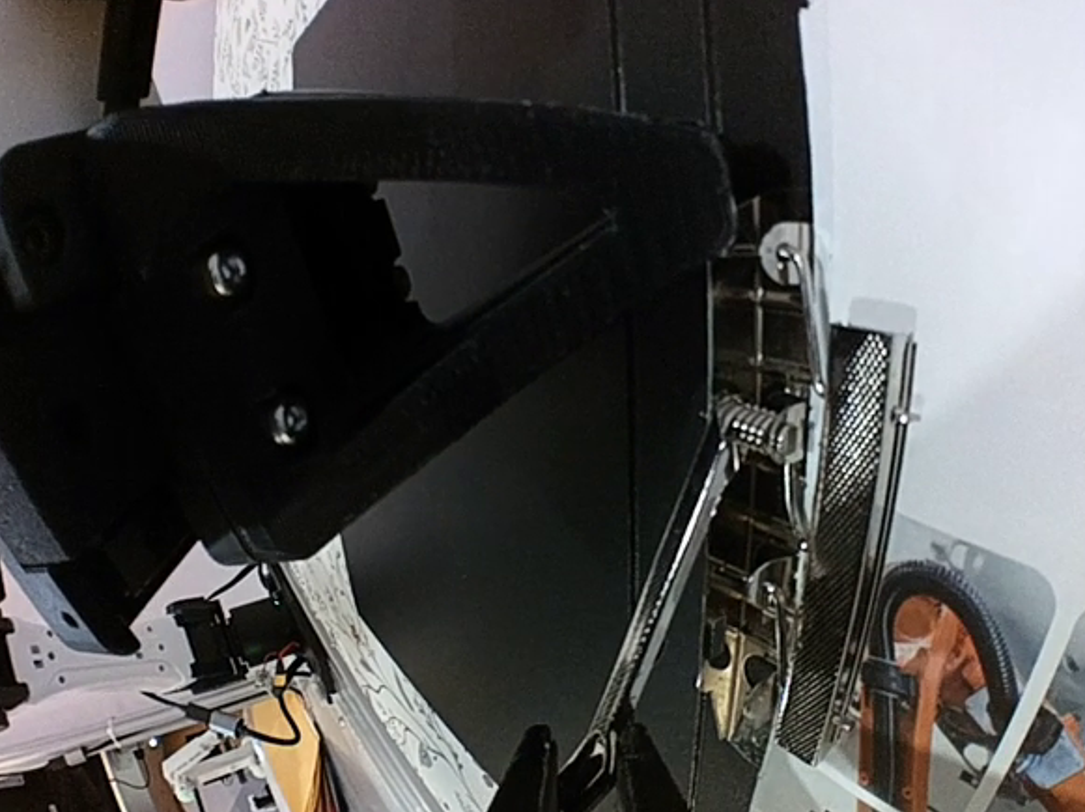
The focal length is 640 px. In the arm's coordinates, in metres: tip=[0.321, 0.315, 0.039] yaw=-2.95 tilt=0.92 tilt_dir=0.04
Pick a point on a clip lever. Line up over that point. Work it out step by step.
Clip lever: at (669, 575)
Going straight down, the gripper lands at: (712, 674)
Error right in the image ~ -0.001 m
Error up in the image ~ 0.027 m
Image right, in the arm's axes = (cos(yaw), sin(yaw)) = (cos(-2.95), sin(-2.95)) = (-0.982, -0.190)
Image up, in the arm's axes = (-sin(yaw), cos(yaw)) = (0.190, -0.982)
Move = error right * image right + error up * image up = -0.001 * (-0.982, -0.190) + 0.027 * (0.190, -0.982) = (0.006, -0.026) m
New position = tip + move = (0.321, 0.315) + (0.006, -0.026) = (0.327, 0.289) m
Length of the move = sqrt(0.006**2 + (-0.026)**2) = 0.027 m
Lined up already (within 0.02 m)? 0.027 >= 0.02, so no
